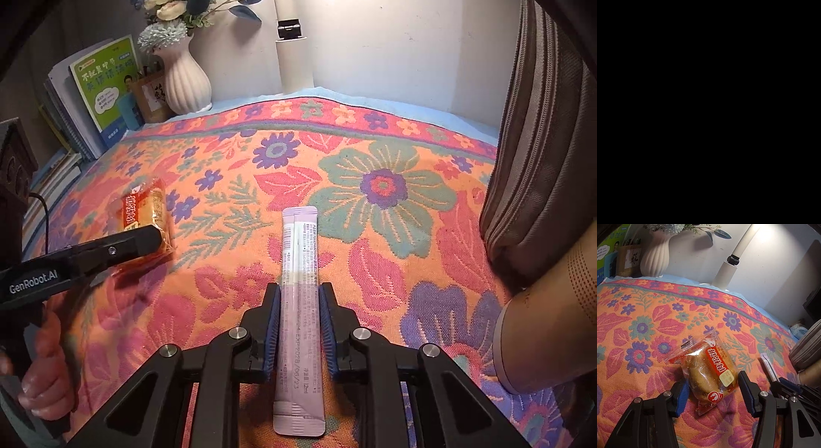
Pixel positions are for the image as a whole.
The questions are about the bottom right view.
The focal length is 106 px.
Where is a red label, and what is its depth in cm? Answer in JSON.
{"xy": [715, 361], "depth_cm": 10.2}
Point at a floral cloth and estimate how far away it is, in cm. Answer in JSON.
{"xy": [627, 327], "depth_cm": 11.7}
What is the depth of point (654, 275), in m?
0.230
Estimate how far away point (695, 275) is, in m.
0.323
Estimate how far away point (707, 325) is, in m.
0.190
